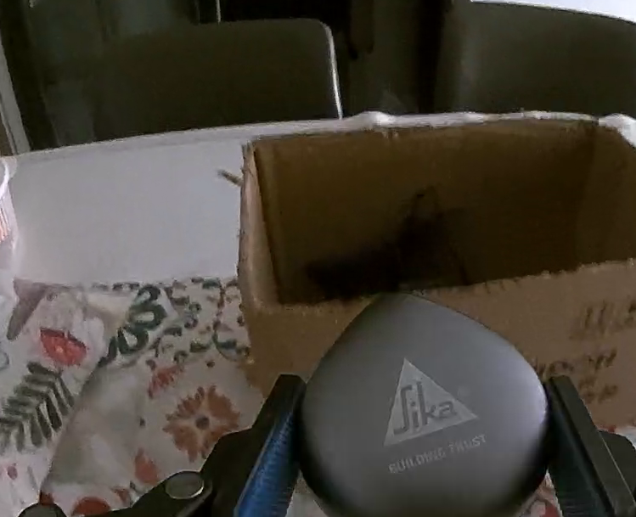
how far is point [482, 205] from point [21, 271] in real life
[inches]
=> Looks like 17.4 inches.
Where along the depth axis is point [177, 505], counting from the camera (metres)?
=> Roughly 0.076 metres.
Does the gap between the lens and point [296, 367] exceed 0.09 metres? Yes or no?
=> Yes.
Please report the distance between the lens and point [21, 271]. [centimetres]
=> Roughly 47.3 centimetres from the viewpoint.
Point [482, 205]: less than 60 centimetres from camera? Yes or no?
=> Yes.
